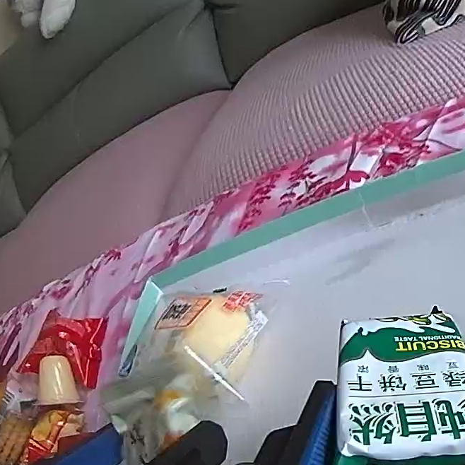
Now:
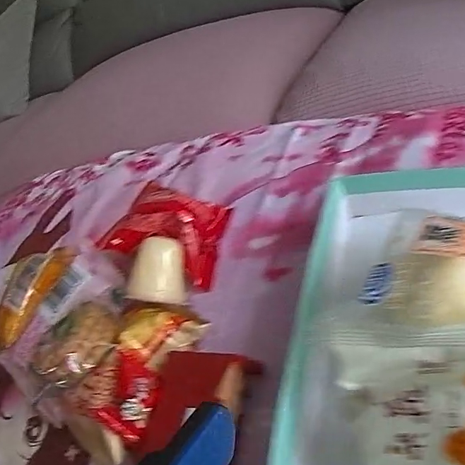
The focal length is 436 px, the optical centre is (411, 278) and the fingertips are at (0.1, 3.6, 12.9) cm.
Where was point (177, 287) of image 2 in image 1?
[71, 390]
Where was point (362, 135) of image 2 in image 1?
[196, 224]
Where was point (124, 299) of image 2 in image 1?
[36, 406]
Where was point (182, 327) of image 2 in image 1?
[68, 419]
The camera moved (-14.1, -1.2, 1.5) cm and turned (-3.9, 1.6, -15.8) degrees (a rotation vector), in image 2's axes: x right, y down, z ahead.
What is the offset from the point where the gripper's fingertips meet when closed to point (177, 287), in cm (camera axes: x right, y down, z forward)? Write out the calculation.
Match in image 1: (71, 390)
Lens distortion: too large to triangulate
Depth by eye ≈ 22.4 cm
Right of the camera ≈ -13.4 cm
Down from the camera ≈ 0.5 cm
Offset = (right, down, depth) - fingertips = (-13.4, 0.5, 22.4) - (0.1, 3.6, 12.9) = (-13.5, -3.1, 9.5) cm
Between the fingers? no
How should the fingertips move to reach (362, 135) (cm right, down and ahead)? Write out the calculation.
Match in image 1: (196, 224)
Lens distortion: too large to triangulate
Depth by eye ≈ 33.4 cm
Right of the camera ≈ -3.9 cm
Down from the camera ≈ -11.5 cm
Offset = (right, down, depth) - fingertips = (-3.9, -11.5, 33.4) - (0.1, 3.6, 12.9) = (-4.0, -15.1, 20.5) cm
Between the fingers? no
